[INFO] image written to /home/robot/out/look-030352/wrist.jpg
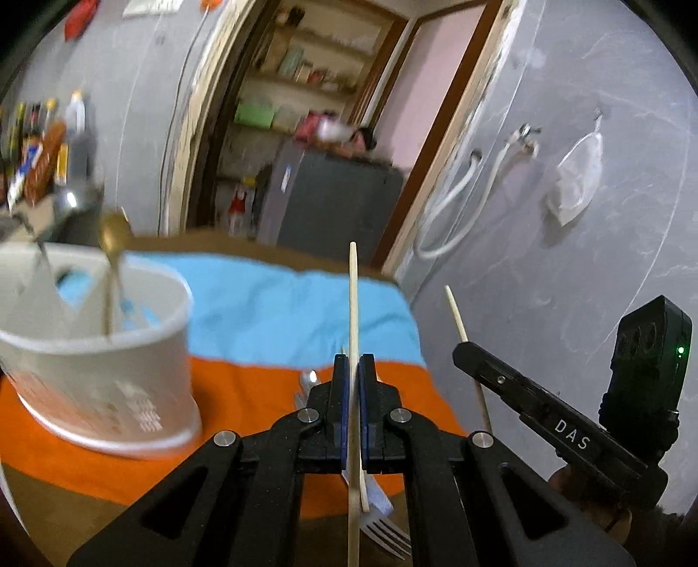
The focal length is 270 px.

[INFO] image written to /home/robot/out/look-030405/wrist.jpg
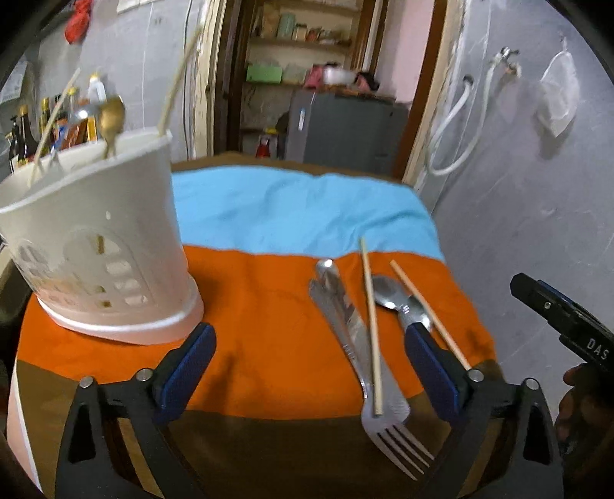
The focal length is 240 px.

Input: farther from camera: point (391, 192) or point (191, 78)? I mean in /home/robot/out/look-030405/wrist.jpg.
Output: Between point (391, 192) and point (191, 78), the object deeper in the scene is point (191, 78).
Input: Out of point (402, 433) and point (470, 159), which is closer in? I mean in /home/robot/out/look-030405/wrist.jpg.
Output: From the camera's viewpoint, the closer of point (402, 433) and point (470, 159) is point (402, 433).
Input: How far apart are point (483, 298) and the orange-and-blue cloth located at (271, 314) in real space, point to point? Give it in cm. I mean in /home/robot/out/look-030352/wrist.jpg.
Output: The actual distance between point (483, 298) and the orange-and-blue cloth located at (271, 314) is close to 62 cm.
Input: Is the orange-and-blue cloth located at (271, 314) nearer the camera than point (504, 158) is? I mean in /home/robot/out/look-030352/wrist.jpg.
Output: Yep
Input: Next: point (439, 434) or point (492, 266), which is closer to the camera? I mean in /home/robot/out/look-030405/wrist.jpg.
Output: When point (439, 434) and point (492, 266) are compared by distance to the camera, the closer is point (439, 434).
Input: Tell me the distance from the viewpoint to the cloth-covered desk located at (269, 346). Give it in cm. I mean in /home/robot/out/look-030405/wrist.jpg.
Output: The distance from the camera to the cloth-covered desk located at (269, 346) is 16 cm.
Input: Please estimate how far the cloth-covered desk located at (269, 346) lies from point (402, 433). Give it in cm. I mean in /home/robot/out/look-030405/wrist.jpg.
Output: Measured in 3D, the distance from the cloth-covered desk located at (269, 346) to point (402, 433) is 11 cm.
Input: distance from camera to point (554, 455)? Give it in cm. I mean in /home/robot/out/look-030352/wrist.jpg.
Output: Seen from the camera, point (554, 455) lies at a depth of 41 cm.
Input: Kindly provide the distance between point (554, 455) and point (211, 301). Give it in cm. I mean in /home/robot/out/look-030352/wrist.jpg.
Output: The direct distance between point (554, 455) and point (211, 301) works out to 75 cm.
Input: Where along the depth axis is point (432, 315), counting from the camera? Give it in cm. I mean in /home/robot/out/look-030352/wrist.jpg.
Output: From where the picture was taken, point (432, 315) is about 89 cm away.
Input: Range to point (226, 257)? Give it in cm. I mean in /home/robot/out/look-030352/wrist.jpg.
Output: Point (226, 257) sits 33 cm from the camera.
